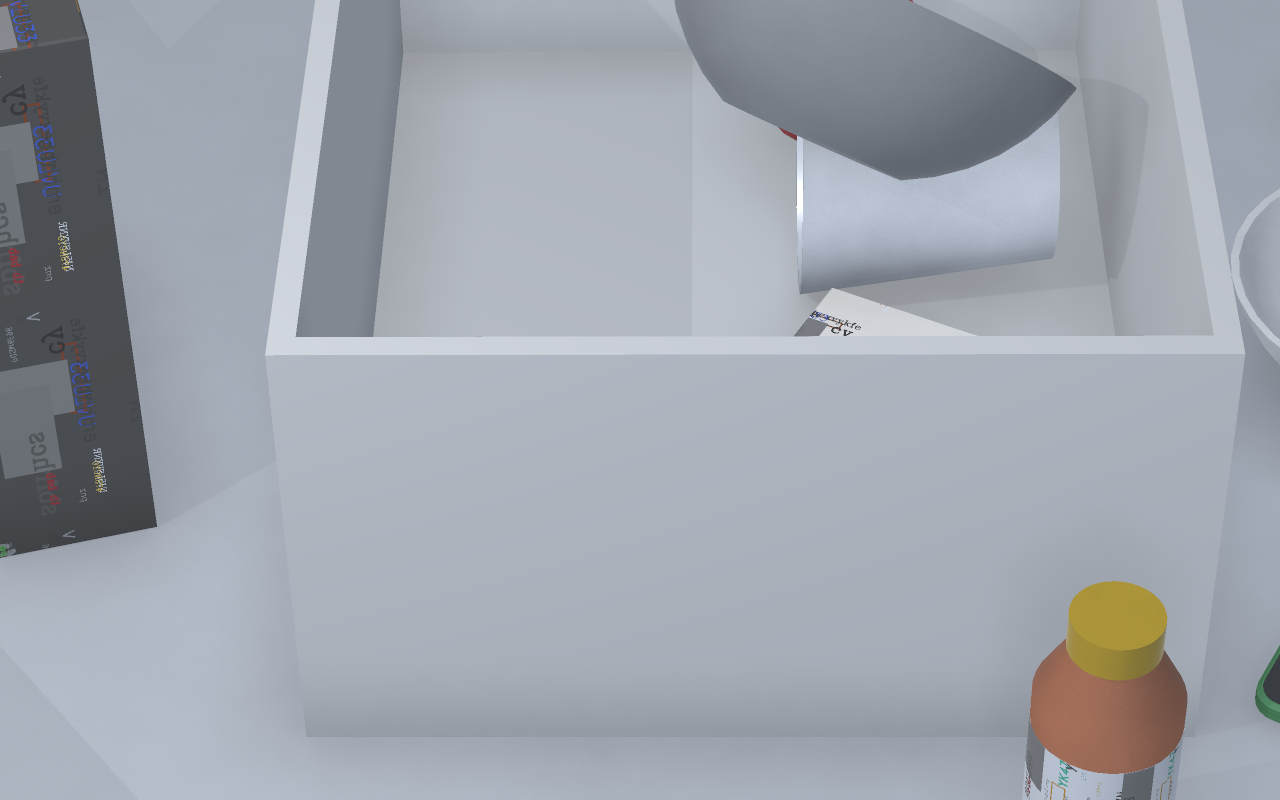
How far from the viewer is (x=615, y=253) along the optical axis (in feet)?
4.547

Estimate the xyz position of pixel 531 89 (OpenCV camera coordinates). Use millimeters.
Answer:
(-45, -129, 1468)

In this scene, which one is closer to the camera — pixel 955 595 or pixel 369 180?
pixel 955 595

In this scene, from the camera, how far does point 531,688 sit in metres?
1.180

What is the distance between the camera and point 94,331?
1210mm

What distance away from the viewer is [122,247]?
1.397 meters

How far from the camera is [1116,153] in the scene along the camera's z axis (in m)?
1.340

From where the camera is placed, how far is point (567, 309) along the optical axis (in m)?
1.360

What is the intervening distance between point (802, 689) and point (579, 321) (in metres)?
0.230

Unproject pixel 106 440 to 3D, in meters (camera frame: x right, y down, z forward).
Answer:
(-0.187, 0.014, 1.242)

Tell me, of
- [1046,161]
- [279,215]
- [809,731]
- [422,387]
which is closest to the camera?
[422,387]

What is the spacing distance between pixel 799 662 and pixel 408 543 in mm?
138

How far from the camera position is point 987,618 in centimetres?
115.6

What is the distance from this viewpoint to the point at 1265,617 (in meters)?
1.234

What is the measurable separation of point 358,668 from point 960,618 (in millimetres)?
200

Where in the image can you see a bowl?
[873, 79]

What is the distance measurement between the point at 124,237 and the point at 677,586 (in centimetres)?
35.7

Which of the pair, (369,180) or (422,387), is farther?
(369,180)
